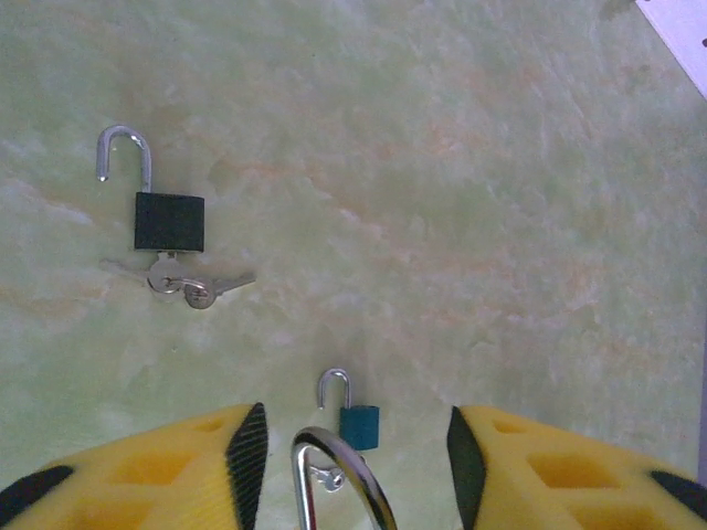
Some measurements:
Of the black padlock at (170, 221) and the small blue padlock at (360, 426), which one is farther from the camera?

the small blue padlock

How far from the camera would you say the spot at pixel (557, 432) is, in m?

0.076 meters

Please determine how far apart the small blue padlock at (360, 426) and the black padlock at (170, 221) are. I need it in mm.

159 millimeters

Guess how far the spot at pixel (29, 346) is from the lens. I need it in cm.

18.6 centimeters

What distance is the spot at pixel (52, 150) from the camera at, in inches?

7.7 inches

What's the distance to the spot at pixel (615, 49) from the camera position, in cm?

50.7 centimeters

